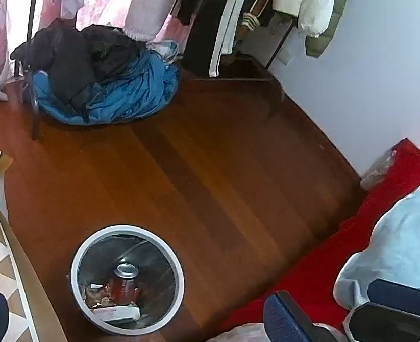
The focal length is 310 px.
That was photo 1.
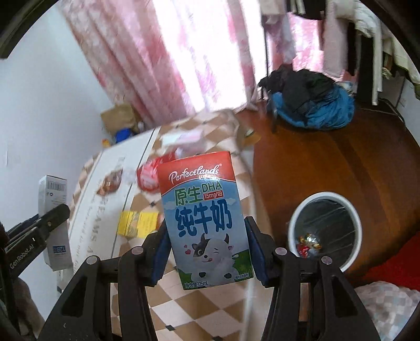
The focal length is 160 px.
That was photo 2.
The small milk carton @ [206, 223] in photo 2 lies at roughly 9.6 cm from the camera.
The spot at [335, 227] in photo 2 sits 41.7 cm from the camera.
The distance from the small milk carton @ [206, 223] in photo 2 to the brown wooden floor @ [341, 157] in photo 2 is 98.6 cm.
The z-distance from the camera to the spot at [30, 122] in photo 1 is 105.7 cm.
